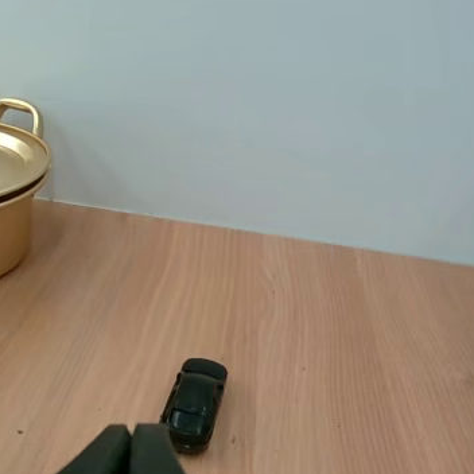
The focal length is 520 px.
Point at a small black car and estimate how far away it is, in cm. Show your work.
Location: (193, 405)
Endpoints: (169, 397), (217, 413)
Size in the image = √((217 - 169)² + (413 - 397)²) = 51 px
True size ≈ 2.7 cm
Depth = focal length · true size / size in the image = 520 · 2.7 / 51 = 27.5 cm
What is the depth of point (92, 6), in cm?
39.4
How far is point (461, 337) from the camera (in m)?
0.382
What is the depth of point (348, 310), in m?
0.397
